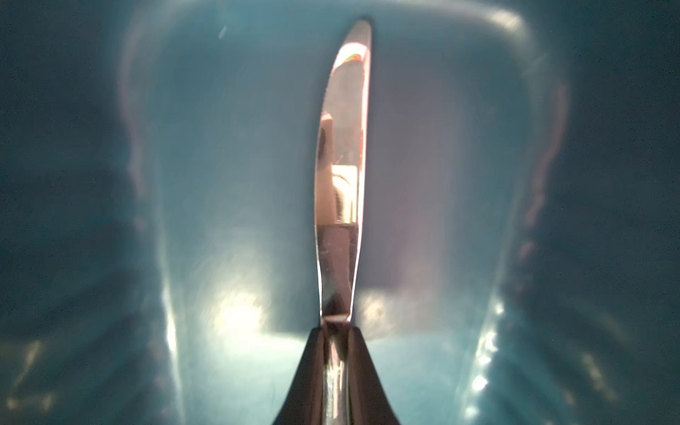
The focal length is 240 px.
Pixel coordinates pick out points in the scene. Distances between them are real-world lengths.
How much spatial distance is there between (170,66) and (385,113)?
0.066 m

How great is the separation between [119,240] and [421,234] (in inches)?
4.06

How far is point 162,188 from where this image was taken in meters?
0.080

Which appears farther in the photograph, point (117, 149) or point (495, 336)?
point (495, 336)

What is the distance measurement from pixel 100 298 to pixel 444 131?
12.1cm

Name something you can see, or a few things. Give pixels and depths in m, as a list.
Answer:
- knife (340, 165): 0.081 m

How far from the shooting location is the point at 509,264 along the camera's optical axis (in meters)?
0.092

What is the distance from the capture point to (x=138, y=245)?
0.264 ft

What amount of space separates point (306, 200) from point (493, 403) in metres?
0.112

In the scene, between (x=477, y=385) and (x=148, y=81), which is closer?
(x=148, y=81)

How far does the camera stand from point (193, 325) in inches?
3.72

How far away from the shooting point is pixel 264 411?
0.106m

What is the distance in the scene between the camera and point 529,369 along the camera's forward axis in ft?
0.287

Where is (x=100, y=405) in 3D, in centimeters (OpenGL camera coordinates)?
(-7.6, -6.0, -7.6)

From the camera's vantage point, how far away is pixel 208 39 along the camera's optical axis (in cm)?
7.1

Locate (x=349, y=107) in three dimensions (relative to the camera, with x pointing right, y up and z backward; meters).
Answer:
(0.004, 0.030, -0.076)

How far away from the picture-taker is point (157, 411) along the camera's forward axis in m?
0.096
